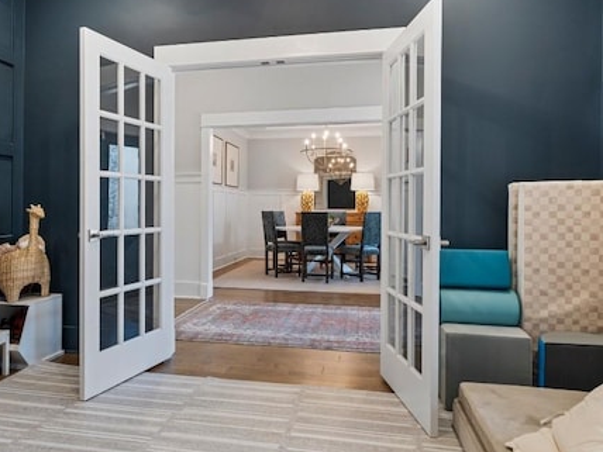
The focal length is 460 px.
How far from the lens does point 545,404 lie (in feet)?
6.18

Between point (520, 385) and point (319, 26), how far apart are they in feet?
7.79

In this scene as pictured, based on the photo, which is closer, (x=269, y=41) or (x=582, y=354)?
(x=582, y=354)

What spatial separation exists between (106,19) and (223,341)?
2607 millimetres

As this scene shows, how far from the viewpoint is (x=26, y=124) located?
3.30m

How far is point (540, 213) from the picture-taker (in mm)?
2554

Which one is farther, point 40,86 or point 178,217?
point 178,217

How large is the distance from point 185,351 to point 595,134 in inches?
118

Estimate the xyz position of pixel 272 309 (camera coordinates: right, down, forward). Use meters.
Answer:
(-0.32, 0.88, 4.89)

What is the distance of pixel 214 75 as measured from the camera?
5.69 m

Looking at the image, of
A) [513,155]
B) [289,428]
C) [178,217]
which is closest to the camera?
[289,428]

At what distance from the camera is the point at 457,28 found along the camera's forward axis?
9.31 ft

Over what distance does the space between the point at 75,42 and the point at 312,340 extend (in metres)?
2.93

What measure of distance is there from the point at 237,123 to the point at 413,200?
3680 millimetres

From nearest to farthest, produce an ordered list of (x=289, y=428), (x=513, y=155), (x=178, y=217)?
(x=289, y=428)
(x=513, y=155)
(x=178, y=217)

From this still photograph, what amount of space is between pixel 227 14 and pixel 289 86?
2901 millimetres

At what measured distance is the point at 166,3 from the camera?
3.12 m

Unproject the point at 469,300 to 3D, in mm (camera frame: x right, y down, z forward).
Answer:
(905, 402, 2586)

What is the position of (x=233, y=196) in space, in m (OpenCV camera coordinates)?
(-1.30, -0.56, 8.54)

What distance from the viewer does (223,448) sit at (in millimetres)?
2052

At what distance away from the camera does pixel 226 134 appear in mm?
8200

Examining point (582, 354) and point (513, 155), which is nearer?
point (582, 354)

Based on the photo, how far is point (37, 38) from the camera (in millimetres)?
3282
